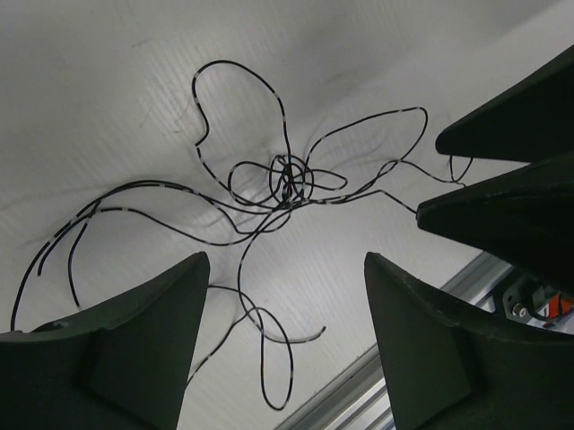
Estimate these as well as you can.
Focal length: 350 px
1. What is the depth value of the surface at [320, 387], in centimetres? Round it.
28
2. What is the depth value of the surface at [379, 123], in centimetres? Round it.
24
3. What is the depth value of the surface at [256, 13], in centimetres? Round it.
18
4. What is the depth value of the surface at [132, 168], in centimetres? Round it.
18
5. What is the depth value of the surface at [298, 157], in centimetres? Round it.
22
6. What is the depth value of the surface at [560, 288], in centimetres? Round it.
12
